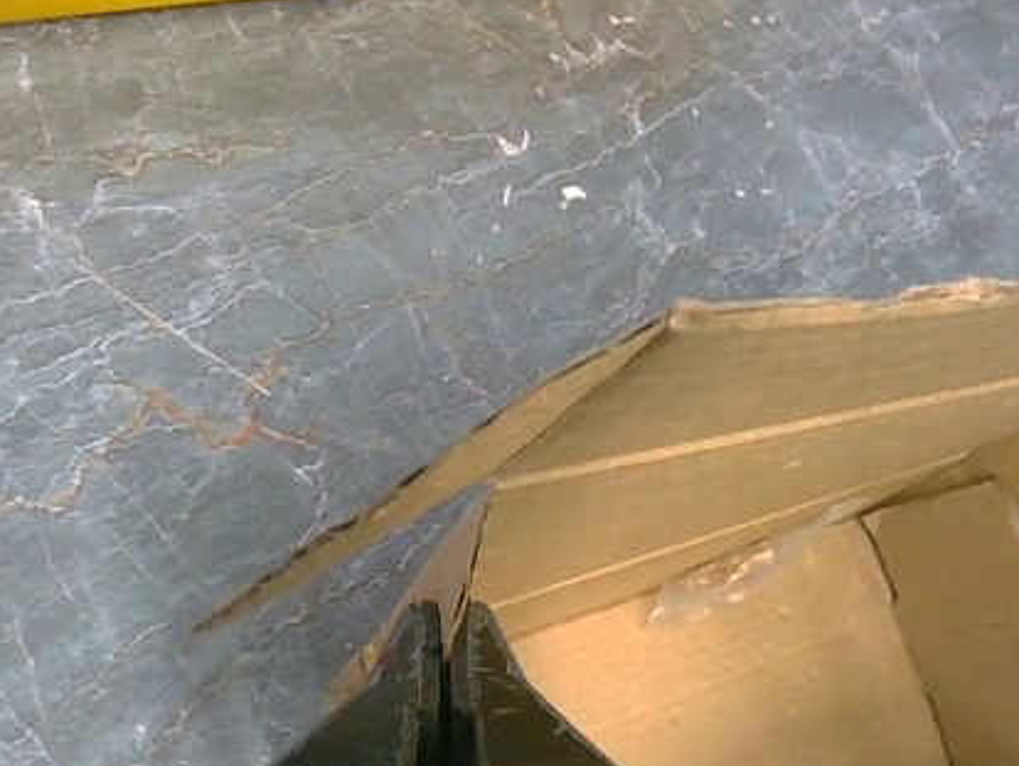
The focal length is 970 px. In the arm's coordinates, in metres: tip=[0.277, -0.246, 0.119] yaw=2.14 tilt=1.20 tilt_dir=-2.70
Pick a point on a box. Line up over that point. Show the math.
Box: pixel (899, 671)
Spot straight below the gripper: (327, 708)
Offset right in the picture ≈ 0.170 m
Offset up in the picture ≈ 0.013 m
Picture right, in the arm's axes = (cos(yaw), sin(yaw)) = (cos(2.14), sin(2.14)) = (-0.539, 0.842)
Picture up, in the arm's axes = (-sin(yaw), cos(yaw)) = (-0.842, -0.539)
Move = offset right × picture right + offset up × picture up = 0.170 × (-0.539, 0.842) + 0.013 × (-0.842, -0.539) = (-0.103, 0.136) m
New position = tip + move = (0.277, -0.246) + (-0.103, 0.136) = (0.174, -0.110) m
Distance to move = √((-0.103)² + 0.136²) = 0.171 m
Lined up to begin with (within 0.02 m)? 0.171 ≥ 0.02, so no
